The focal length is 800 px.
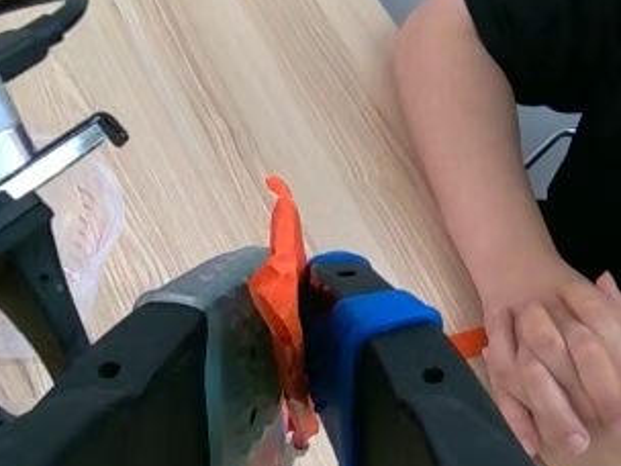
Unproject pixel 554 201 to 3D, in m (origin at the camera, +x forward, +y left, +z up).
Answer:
(0.688, -0.214, 0.028)

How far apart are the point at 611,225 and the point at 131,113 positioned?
14.61 inches

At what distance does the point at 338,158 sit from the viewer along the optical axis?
60.5 centimetres

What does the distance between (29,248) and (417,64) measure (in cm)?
44.6

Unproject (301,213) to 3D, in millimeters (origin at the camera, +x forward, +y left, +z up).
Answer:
(558, 6, 13)

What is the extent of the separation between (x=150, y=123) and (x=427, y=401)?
0.504 meters

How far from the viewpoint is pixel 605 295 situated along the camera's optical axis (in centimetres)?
48.5

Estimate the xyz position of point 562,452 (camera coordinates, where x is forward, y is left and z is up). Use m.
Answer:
(0.444, -0.144, -0.126)

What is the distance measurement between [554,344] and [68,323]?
285 mm

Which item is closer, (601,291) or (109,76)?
(601,291)

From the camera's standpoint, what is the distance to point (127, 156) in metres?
0.539

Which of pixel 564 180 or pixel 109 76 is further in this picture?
pixel 564 180

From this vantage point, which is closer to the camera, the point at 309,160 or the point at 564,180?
the point at 309,160

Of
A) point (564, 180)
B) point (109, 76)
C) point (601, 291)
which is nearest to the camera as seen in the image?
point (601, 291)

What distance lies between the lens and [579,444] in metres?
0.431

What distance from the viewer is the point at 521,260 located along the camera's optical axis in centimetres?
52.8

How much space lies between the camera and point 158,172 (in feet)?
1.767

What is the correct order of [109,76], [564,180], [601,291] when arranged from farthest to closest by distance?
1. [564,180]
2. [109,76]
3. [601,291]

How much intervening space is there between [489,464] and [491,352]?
1.362 feet

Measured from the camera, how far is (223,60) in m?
0.631

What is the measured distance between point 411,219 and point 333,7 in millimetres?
242

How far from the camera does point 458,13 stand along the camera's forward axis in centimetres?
63.3

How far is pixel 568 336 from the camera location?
44.6 cm
